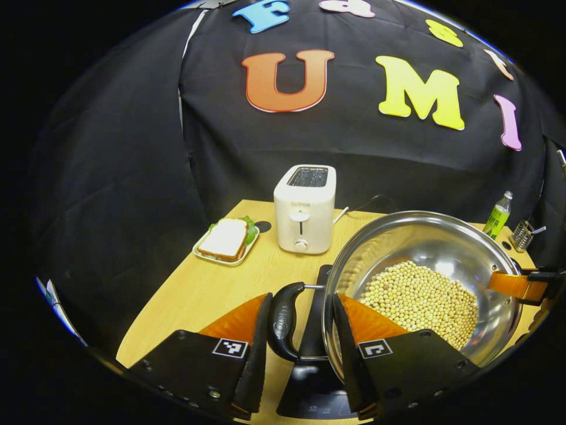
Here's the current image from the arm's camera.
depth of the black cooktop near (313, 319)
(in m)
0.226 metres.
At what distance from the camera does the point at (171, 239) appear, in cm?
62.7 centimetres.
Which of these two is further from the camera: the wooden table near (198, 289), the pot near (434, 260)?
The wooden table.
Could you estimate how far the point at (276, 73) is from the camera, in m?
0.458 metres.
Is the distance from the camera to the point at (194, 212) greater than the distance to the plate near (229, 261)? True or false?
True.
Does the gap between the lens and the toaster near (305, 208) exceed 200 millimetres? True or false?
True.
